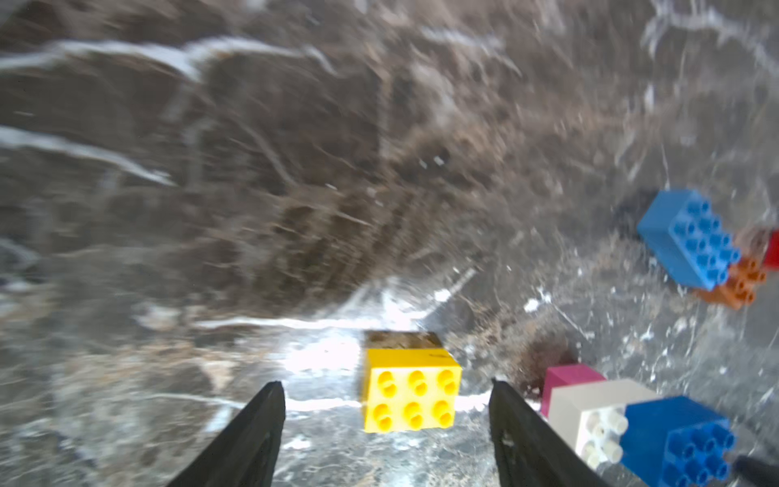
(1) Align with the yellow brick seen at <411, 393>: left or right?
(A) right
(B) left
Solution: A
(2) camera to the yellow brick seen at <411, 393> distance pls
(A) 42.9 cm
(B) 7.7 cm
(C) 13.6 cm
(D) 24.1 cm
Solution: C
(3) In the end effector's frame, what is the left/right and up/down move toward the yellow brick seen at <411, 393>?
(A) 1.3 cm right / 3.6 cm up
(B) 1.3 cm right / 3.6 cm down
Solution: B
